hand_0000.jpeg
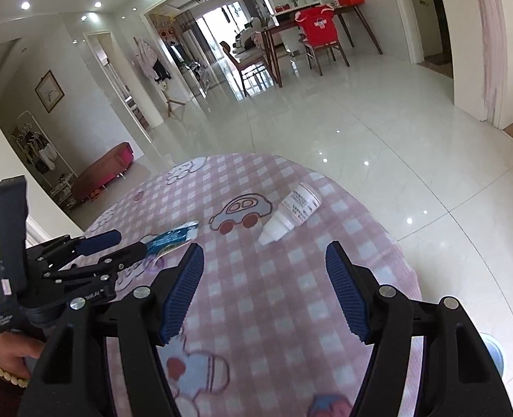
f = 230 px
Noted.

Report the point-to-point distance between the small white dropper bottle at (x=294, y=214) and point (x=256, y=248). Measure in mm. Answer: 41 millimeters
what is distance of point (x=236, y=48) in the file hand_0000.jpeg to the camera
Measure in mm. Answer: 4429 millimeters
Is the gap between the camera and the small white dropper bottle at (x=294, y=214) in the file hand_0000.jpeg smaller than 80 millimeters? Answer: no
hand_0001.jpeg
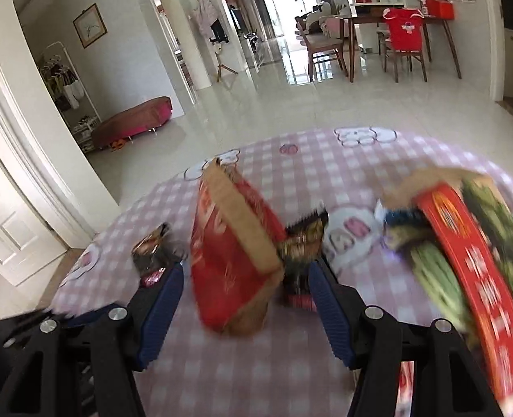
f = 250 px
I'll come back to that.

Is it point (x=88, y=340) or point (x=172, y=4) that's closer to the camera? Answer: point (x=88, y=340)
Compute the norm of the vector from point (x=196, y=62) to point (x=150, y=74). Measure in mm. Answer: 1128 millimeters
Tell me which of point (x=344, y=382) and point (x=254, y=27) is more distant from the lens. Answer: point (x=254, y=27)
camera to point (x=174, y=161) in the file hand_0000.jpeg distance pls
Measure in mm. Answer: 2263 millimeters
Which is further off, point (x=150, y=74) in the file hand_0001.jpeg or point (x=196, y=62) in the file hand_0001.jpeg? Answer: point (x=196, y=62) in the file hand_0001.jpeg
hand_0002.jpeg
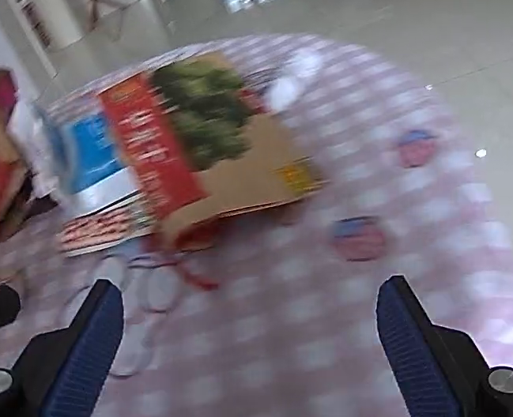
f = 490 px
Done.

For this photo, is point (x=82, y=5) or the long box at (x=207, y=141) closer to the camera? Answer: the long box at (x=207, y=141)
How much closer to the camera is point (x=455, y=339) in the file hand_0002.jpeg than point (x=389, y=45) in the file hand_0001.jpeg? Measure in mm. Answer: 1812 millimeters
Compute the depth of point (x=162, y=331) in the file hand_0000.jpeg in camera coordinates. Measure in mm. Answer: 69 millimeters
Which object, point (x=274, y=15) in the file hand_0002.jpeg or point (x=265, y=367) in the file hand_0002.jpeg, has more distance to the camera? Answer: point (x=274, y=15) in the file hand_0002.jpeg
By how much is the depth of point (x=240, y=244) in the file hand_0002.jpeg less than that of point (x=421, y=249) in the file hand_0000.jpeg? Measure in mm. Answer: 491 millimeters
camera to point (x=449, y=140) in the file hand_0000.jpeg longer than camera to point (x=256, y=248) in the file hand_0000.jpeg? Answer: yes
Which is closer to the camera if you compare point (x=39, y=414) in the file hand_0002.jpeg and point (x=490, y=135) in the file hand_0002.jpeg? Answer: point (x=39, y=414) in the file hand_0002.jpeg
